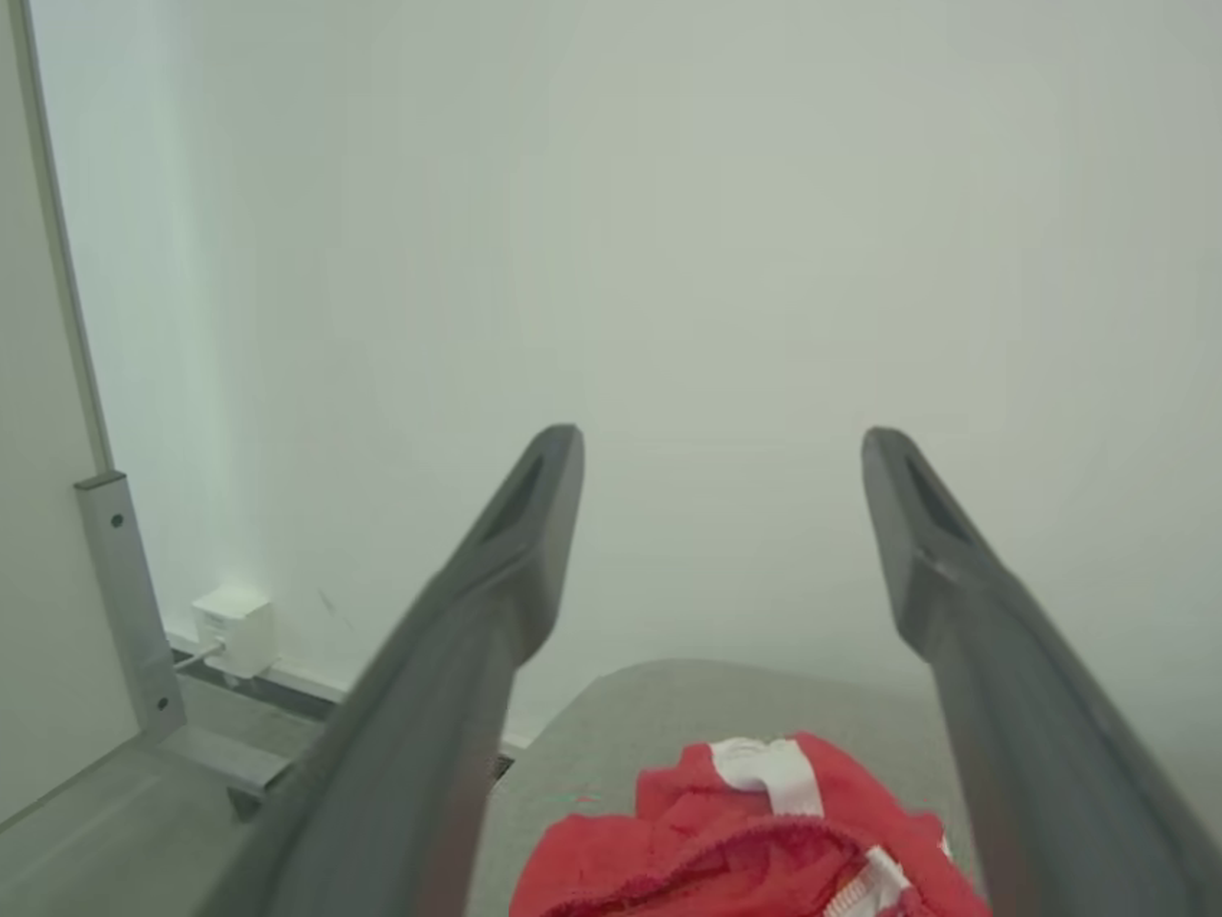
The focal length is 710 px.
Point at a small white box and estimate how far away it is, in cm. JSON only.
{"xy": [235, 623], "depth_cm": 81.6}
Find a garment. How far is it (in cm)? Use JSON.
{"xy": [767, 832], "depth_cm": 25.9}
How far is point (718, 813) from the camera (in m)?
0.272
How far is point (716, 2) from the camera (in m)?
0.524
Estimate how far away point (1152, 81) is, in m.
0.442
